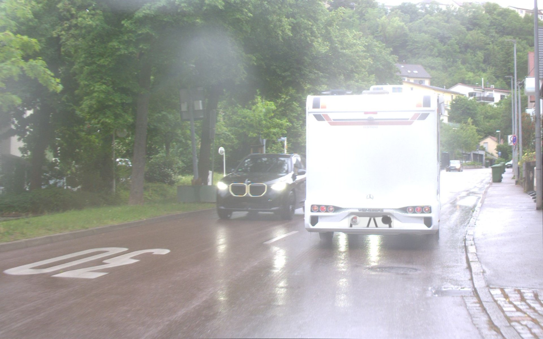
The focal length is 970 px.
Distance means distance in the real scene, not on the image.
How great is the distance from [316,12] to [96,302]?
2351 centimetres

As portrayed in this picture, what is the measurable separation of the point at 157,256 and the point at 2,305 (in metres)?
5.22

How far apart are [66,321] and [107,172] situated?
2567cm

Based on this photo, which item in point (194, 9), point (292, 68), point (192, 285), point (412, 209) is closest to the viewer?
point (192, 285)

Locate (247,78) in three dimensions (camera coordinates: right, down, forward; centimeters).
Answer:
(-64, -252, 2806)

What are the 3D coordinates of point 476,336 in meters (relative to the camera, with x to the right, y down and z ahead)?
(1.83, 1.49, 8.56)

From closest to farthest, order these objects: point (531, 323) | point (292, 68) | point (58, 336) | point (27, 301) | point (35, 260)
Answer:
point (58, 336), point (531, 323), point (27, 301), point (35, 260), point (292, 68)

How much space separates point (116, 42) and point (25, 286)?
13829 millimetres

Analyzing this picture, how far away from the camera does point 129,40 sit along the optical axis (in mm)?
23553

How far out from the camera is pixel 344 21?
1280 inches

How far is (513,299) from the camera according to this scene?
1043 centimetres

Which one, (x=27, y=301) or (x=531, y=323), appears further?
(x=27, y=301)

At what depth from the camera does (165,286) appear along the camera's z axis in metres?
11.5

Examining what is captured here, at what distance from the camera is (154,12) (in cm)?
2316

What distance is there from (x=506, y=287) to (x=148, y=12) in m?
14.3

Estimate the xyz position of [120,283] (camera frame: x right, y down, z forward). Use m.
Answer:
(-1.86, 1.45, 12.08)

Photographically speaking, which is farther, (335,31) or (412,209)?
(335,31)

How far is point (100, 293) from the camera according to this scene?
36.1 ft

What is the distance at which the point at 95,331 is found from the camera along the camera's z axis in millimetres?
8552

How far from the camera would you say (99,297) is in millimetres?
10744

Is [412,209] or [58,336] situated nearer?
[58,336]

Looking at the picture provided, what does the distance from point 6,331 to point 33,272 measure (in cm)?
421

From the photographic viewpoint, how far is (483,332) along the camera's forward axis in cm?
864
